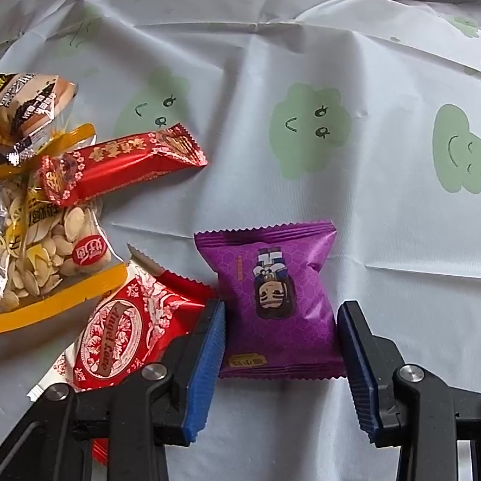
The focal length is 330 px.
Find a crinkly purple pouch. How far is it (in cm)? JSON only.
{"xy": [282, 316], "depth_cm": 10.8}
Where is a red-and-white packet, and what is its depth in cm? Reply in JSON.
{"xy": [158, 306], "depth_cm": 11.9}
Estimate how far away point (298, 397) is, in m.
0.121
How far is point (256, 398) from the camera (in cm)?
12.1
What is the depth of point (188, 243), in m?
0.148
